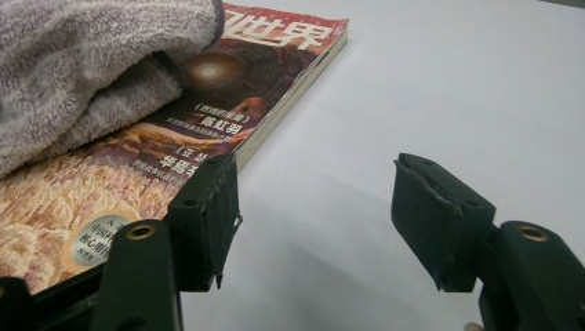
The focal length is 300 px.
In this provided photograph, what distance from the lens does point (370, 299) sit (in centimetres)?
11.7

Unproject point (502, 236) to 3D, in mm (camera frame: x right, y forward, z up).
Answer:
(46, 65, -16)

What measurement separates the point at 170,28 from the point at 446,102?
0.17 m

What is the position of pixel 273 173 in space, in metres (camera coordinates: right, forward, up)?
(-0.010, 0.159, -0.004)

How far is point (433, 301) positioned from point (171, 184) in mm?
126

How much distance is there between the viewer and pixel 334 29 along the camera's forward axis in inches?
9.30

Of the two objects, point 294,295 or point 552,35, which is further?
point 552,35

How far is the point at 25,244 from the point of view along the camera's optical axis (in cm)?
12.6

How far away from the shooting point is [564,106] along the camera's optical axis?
0.20 meters

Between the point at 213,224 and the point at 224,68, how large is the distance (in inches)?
6.41

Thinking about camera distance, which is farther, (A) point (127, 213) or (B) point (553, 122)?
(B) point (553, 122)

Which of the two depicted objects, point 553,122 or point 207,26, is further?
point 553,122

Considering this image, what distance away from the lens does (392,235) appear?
5.32 inches

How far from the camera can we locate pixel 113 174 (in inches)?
5.97

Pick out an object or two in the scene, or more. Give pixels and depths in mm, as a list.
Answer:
- white table cover [449, 83]: 215 mm

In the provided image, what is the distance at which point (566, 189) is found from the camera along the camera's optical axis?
15.5 centimetres

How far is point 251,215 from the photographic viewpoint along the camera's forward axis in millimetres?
140

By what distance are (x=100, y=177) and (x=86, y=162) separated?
1.5 centimetres
